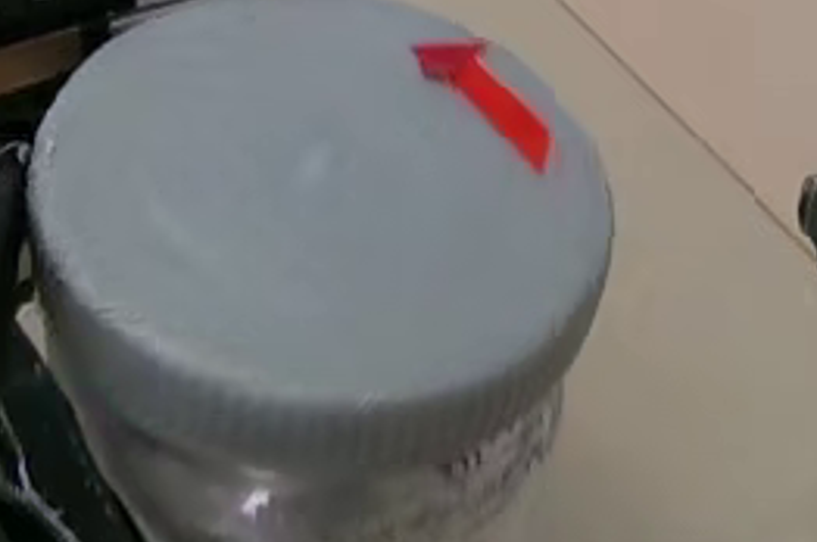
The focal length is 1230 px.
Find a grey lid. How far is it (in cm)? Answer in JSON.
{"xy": [304, 266], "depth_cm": 9.4}
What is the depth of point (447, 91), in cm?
11.1
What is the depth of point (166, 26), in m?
0.115
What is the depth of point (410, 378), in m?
0.087
